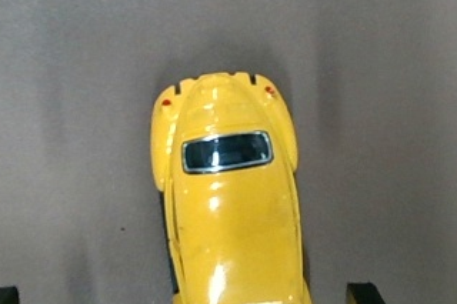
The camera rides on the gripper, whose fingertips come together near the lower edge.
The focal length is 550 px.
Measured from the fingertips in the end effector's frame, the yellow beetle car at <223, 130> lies 1 cm right, 5 cm up and 2 cm forward.
